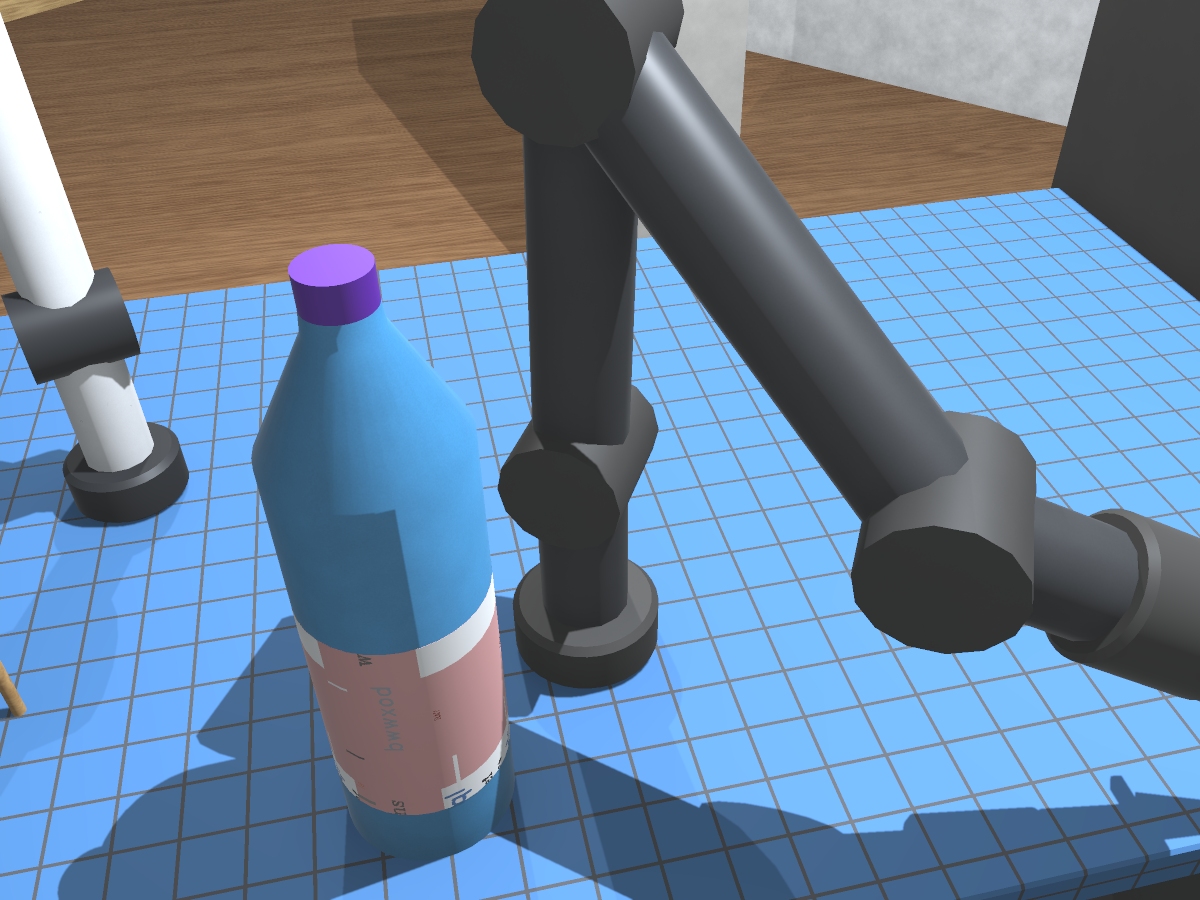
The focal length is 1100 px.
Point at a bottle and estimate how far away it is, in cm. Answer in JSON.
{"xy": [387, 566], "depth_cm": 41.9}
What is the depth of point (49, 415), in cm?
84.0
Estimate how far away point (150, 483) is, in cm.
73.2
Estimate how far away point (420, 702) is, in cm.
47.2
